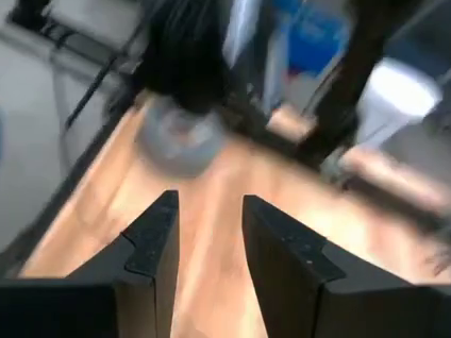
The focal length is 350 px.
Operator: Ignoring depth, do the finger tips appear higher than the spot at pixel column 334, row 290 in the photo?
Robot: yes
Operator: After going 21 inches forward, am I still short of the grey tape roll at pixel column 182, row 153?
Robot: no
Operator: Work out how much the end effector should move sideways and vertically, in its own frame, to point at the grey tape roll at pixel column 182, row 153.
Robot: left by 0.3 inches, down by 5.3 inches
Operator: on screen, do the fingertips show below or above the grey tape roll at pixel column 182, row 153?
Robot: below
